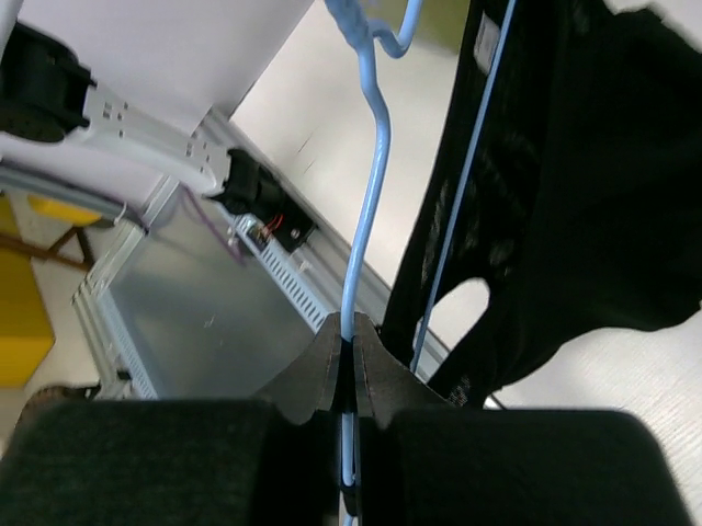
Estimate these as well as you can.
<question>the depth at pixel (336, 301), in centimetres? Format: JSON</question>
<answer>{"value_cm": 64.1}</answer>
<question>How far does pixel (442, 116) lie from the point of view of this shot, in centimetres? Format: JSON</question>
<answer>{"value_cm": 61.8}</answer>
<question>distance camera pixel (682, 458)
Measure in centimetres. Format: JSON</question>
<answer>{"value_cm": 41.4}</answer>
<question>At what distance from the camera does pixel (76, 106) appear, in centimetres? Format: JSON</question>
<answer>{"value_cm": 42.8}</answer>
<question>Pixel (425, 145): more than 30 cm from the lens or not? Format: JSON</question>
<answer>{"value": true}</answer>
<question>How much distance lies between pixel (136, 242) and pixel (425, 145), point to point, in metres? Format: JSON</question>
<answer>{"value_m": 0.666}</answer>
